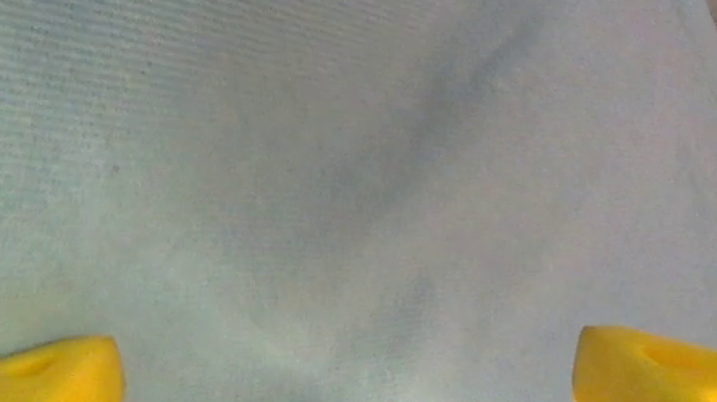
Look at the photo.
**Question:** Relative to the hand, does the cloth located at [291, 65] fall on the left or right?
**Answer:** Left for the cloth located at [291, 65].

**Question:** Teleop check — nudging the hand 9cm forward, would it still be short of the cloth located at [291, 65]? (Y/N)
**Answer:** N

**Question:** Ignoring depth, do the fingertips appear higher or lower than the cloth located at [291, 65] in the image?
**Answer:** The fingertips are lower in the image.

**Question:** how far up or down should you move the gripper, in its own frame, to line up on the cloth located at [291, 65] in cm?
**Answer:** 2.8cm up.

